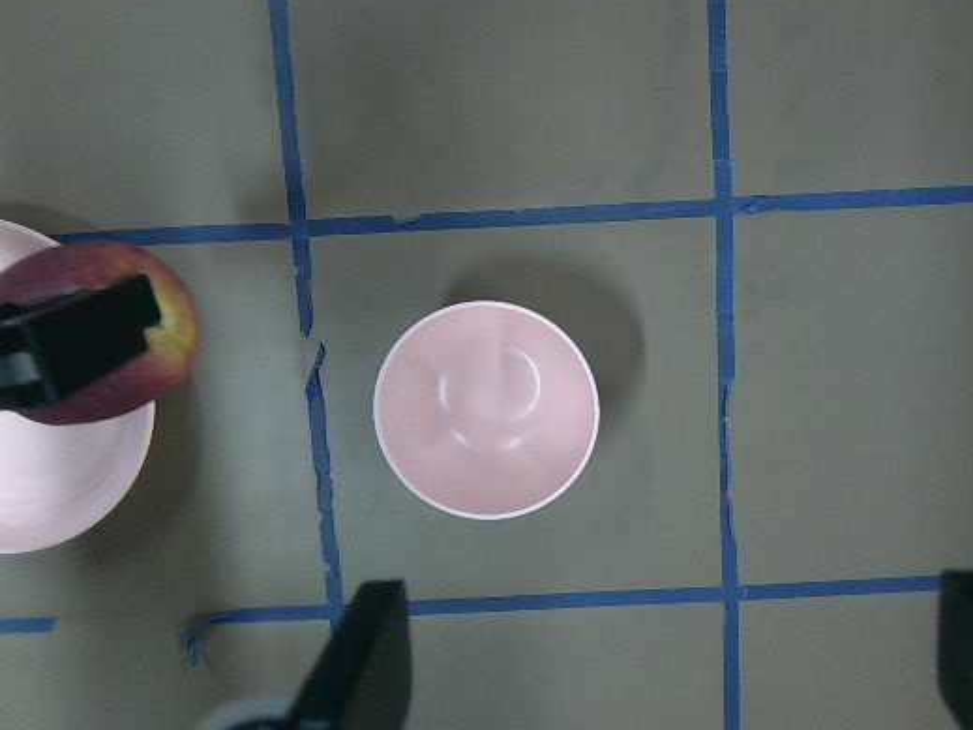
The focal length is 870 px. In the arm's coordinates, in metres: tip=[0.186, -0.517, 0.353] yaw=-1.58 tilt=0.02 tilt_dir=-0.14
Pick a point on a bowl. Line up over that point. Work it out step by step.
Bowl: at (484, 413)
Going straight down, the gripper lands at: (624, 324)
Offset right in the picture ≈ -0.084 m
Offset up in the picture ≈ -0.051 m
Picture right, in the arm's axes = (cos(yaw), sin(yaw)) = (cos(-1.58), sin(-1.58)) = (-0.009, -1.000)
Picture up, in the arm's axes = (-sin(yaw), cos(yaw)) = (1.000, -0.009)
Move = offset right · picture right + offset up · picture up = -0.084 · (-0.009, -1.000) + (-0.051) · (1.000, -0.009) = (-0.050, 0.084) m
New position = tip + move = (0.186, -0.517) + (-0.050, 0.084) = (0.136, -0.433) m
Length of the move = √((-0.050)² + 0.084²) = 0.098 m
Lined up before moving (within 0.02 m)? 0.098 ≥ 0.02, so no
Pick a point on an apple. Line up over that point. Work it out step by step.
Apple: at (165, 342)
Going straight down, the gripper lands at: (624, 324)
Offset right in the picture ≈ -0.229 m
Offset up in the picture ≈ 0.008 m, after correcting for the viewing angle (in raw pixels, the point is below the landing spot)
Picture right, in the arm's axes = (cos(yaw), sin(yaw)) = (cos(-1.58), sin(-1.58)) = (-0.009, -1.000)
Picture up, in the arm's axes = (-sin(yaw), cos(yaw)) = (1.000, -0.009)
Move = offset right · picture right + offset up · picture up = -0.229 · (-0.009, -1.000) + 0.008 · (1.000, -0.009) = (0.010, 0.229) m
New position = tip + move = (0.186, -0.517) + (0.010, 0.229) = (0.196, -0.288) m
Length of the move = √(0.010² + 0.229²) = 0.229 m
Lined up before moving (within 0.02 m)? 0.229 ≥ 0.02, so no
